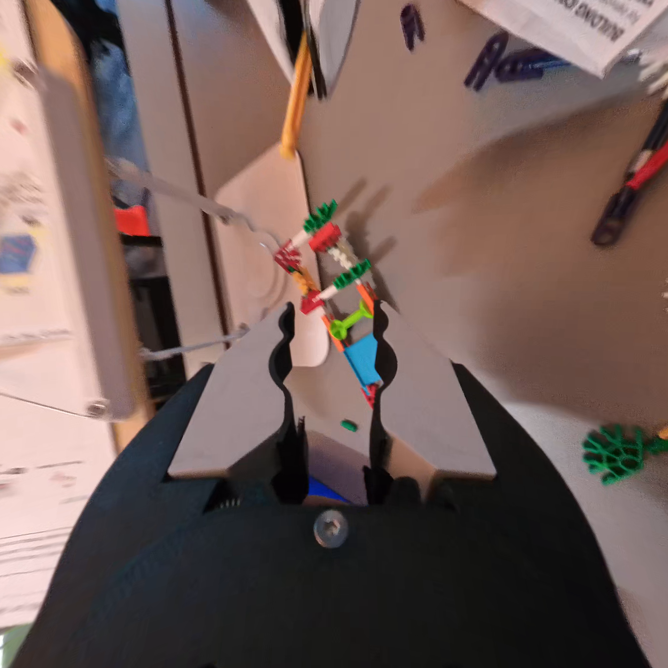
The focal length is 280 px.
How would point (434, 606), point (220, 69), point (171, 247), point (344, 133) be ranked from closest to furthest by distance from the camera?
point (434, 606), point (344, 133), point (220, 69), point (171, 247)

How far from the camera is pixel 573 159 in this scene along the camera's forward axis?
0.15m

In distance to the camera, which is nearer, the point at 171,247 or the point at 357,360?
the point at 357,360

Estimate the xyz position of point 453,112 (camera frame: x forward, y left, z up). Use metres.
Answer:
(0.178, -0.076, 0.140)

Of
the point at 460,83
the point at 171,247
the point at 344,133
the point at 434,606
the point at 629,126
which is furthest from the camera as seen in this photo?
the point at 171,247

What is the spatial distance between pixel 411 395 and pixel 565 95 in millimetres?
182

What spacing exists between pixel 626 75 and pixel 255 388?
21.5 cm

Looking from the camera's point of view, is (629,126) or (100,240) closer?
(629,126)

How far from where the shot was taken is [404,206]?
209mm

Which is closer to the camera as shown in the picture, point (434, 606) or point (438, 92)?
point (434, 606)

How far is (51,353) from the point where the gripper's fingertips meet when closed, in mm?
189

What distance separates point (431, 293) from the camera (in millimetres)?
206

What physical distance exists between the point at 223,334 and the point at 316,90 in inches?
13.90

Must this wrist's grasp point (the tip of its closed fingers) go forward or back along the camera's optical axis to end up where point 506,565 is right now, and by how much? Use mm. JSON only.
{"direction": "back", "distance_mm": 107}

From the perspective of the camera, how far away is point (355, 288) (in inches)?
9.83

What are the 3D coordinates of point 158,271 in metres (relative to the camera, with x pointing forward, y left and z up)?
(2.784, 1.747, 0.620)

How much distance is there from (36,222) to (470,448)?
10.32 inches

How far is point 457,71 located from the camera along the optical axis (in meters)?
0.17

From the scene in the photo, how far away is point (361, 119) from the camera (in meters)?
0.22

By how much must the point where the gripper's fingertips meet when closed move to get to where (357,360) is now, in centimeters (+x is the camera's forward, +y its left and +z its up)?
(10.3, -2.2, -4.0)

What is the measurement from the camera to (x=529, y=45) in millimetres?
149

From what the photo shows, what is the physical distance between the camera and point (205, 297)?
17.05 inches

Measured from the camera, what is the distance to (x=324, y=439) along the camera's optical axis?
12.15 inches

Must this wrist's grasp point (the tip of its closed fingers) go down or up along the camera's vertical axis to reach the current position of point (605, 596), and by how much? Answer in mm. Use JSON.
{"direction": "down", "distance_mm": 57}

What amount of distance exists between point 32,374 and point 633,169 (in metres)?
0.35

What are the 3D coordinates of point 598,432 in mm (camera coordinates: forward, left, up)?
(159, -150, -56)
